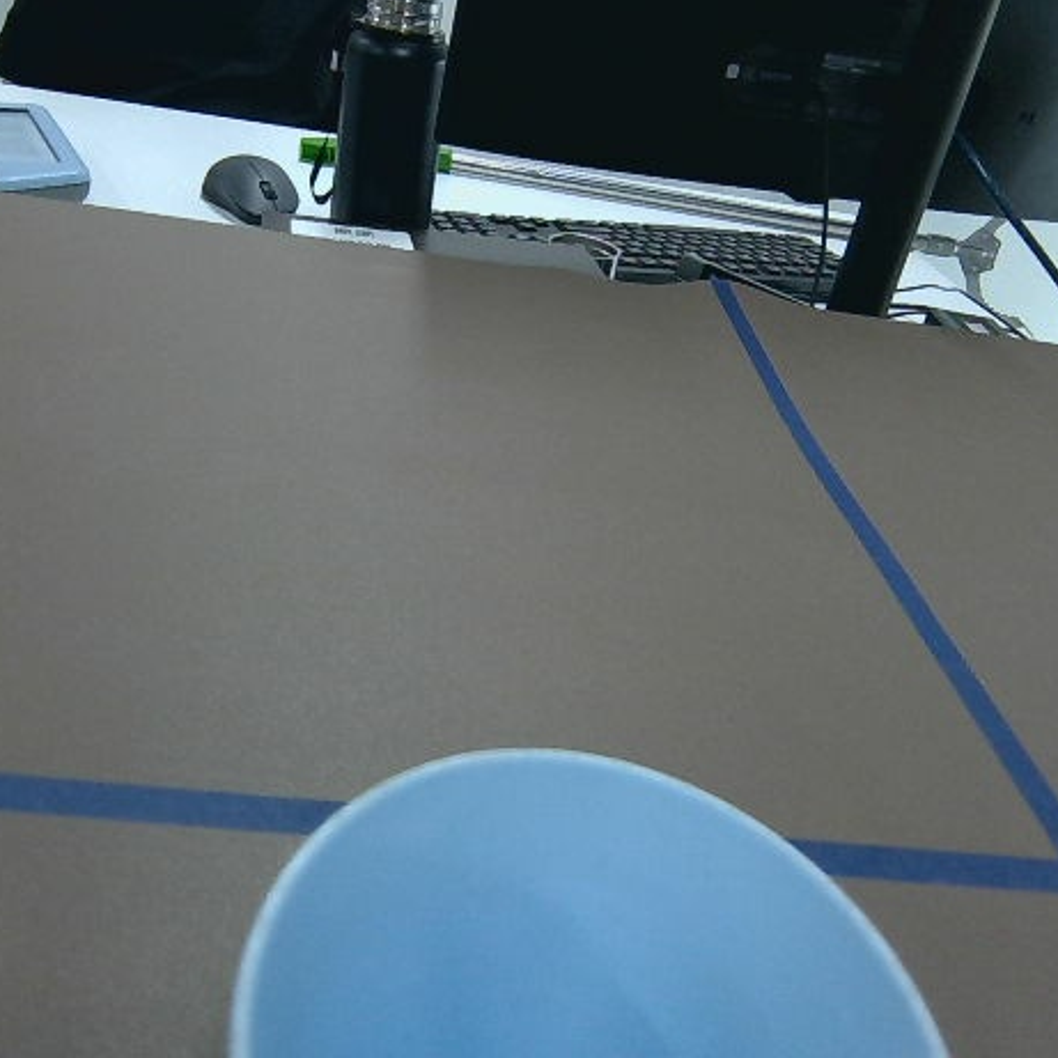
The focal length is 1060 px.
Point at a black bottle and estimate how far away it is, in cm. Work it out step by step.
Location: (398, 42)
Edge pixels: (342, 90), (436, 99)
Apparent size = sqrt((436 - 342)^2 + (99 - 90)^2) = 94 px
True size ≈ 6.0 cm
Distance = focal length * true size / apparent size = 1060 * 6.0 / 94 = 67.7 cm
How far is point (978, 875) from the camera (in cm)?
25.2
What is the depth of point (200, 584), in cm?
29.9
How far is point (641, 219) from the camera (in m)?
1.019
